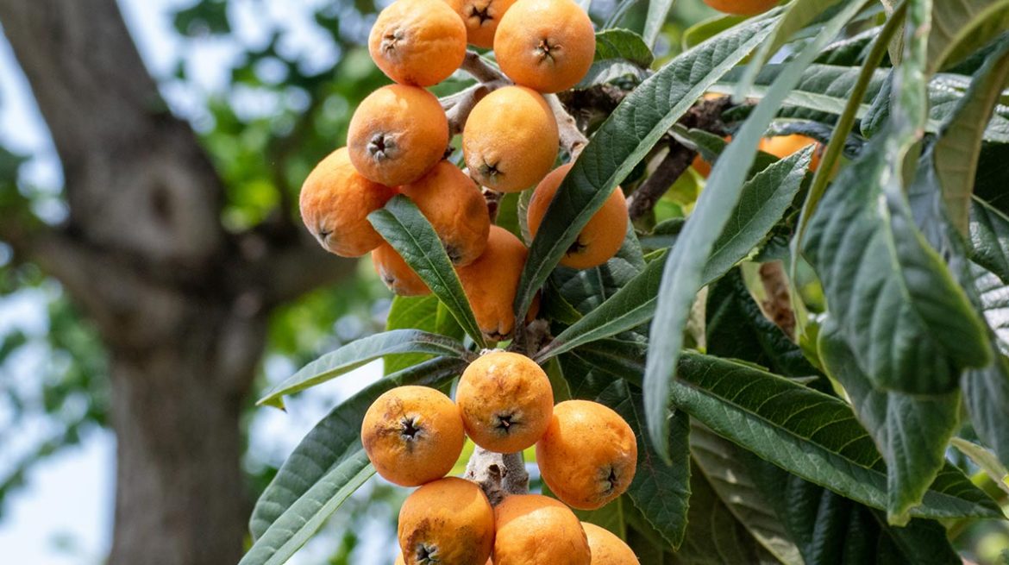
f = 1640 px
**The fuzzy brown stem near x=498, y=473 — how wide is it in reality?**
Approx. 1.9 centimeters

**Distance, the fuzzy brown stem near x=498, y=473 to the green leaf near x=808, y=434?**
Approx. 12.4 centimeters

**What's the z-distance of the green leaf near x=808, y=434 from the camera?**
Approx. 64.5 centimeters

